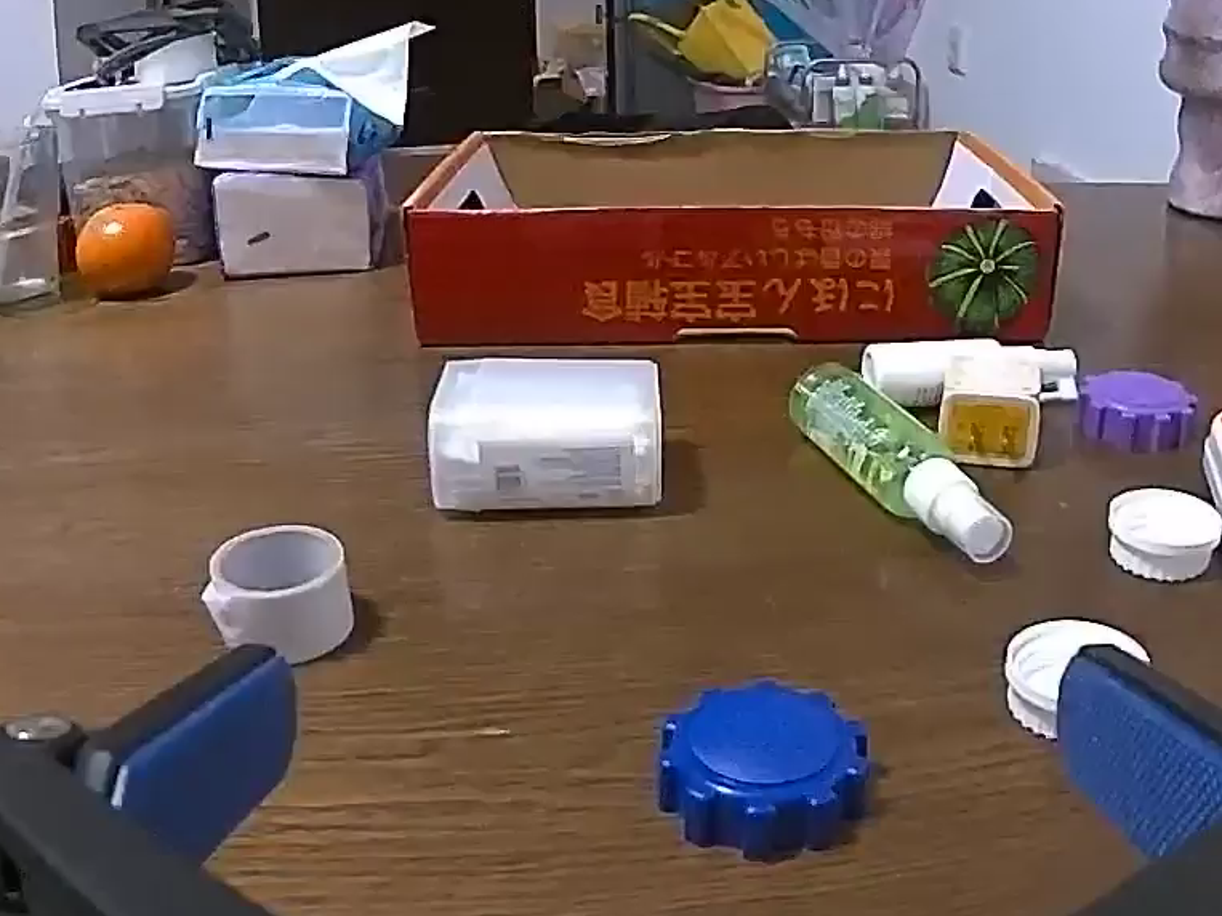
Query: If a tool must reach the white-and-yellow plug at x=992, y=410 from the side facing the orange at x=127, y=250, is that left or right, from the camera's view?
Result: Left
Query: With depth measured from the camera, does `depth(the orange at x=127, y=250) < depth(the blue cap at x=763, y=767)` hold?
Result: No
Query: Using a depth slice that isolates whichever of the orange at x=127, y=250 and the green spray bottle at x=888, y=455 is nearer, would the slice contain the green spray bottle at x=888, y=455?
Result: Yes
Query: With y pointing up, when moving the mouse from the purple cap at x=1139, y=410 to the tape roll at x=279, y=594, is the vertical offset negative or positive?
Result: Negative
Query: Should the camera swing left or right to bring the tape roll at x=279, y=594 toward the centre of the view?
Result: Left
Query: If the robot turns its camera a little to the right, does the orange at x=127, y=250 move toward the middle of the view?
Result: No
